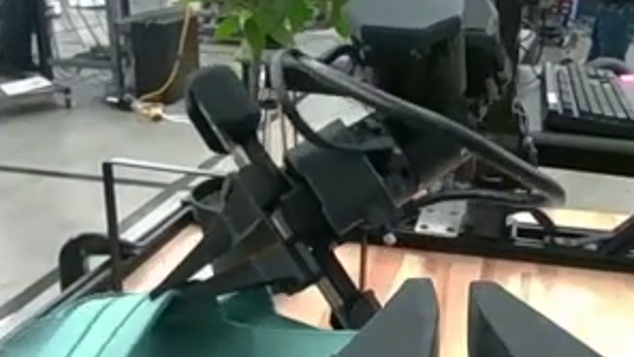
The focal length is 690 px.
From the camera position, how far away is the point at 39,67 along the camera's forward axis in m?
5.35

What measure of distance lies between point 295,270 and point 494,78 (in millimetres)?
178

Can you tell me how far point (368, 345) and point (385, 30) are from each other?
28.5 centimetres

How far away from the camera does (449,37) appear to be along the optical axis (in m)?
0.35

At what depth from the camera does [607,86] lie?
4.866 ft

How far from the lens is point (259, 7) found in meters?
0.65

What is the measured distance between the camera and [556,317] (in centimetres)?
72.8

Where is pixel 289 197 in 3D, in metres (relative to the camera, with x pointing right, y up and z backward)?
(-0.013, -0.010, -0.365)

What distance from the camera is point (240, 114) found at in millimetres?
388

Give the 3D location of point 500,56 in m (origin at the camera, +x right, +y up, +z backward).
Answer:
(0.116, 0.077, -0.427)

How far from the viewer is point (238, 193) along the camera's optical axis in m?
0.37

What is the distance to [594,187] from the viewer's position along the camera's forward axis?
1205 mm

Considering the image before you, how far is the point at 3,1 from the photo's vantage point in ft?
16.91

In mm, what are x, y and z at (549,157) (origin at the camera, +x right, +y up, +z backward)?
(419, 39, -1208)

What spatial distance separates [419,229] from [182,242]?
0.995 ft
